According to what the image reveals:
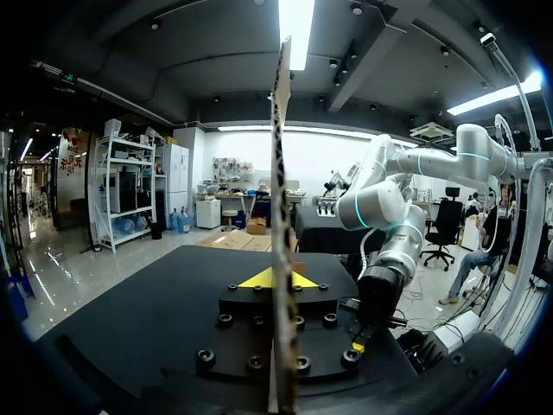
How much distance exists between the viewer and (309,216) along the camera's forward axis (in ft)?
5.263

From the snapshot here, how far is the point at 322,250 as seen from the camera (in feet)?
4.001

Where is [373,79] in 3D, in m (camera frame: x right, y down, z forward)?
(1.997, -2.589, 2.780)

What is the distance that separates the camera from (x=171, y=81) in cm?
292.3

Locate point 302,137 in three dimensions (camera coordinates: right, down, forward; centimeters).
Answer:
(69.1, -184.7, 486.3)

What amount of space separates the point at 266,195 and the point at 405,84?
166.57 inches

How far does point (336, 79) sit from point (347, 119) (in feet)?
4.986

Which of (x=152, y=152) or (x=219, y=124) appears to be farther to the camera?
(x=219, y=124)

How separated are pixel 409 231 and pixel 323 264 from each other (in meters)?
0.358

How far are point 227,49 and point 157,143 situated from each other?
2447 mm

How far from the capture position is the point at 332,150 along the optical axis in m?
4.853

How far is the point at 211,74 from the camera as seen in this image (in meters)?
2.987

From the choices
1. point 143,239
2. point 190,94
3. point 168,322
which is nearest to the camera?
point 168,322

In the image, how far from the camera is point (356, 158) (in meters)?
4.844

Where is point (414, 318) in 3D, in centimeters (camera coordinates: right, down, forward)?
(115.9, 98.6, 98.6)

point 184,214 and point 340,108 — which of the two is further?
point 340,108

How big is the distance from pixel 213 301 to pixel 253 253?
0.340 m

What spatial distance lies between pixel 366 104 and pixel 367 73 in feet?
7.158

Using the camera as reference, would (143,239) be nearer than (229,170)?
Yes

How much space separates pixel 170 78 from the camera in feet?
9.105

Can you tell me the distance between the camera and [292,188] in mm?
4766

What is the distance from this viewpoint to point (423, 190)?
485.6 centimetres

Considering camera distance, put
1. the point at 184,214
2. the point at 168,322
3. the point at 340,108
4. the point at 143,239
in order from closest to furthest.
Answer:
the point at 168,322 → the point at 143,239 → the point at 184,214 → the point at 340,108
